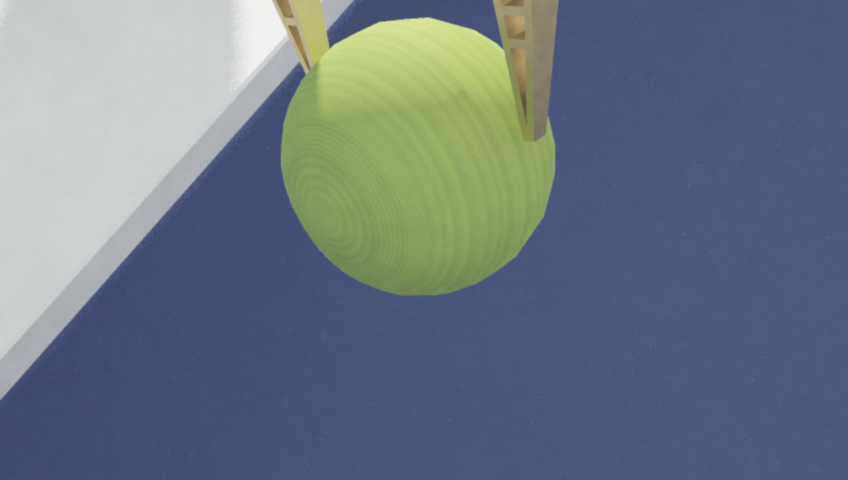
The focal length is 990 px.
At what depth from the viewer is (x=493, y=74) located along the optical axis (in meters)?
0.272

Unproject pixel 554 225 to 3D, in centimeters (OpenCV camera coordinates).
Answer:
(16.5, -1.8, 125.3)

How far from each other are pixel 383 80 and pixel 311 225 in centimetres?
5.0

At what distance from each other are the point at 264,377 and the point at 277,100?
1.290 feet

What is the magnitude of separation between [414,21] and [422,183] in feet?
0.175

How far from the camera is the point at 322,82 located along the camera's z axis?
275mm

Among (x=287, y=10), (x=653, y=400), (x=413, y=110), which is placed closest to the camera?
(x=413, y=110)

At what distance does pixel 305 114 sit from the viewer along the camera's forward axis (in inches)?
10.89

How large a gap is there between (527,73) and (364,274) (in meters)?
0.076

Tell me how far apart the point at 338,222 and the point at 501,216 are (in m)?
0.045

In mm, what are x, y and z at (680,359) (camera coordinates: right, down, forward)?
(302, 141, 1170)

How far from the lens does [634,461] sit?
112.2cm

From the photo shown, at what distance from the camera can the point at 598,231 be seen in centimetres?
124.6

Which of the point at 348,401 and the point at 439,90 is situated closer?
the point at 439,90

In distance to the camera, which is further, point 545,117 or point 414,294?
point 414,294

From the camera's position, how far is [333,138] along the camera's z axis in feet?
0.879

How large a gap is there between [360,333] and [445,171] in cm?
95.8

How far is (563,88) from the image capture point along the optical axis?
4.395 feet

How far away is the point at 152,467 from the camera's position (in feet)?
3.774

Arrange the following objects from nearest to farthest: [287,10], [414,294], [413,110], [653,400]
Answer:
[413,110], [414,294], [287,10], [653,400]

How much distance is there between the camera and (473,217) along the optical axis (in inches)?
10.53

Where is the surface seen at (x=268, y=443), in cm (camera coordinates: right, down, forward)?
(-18.1, 23.7, 115.5)
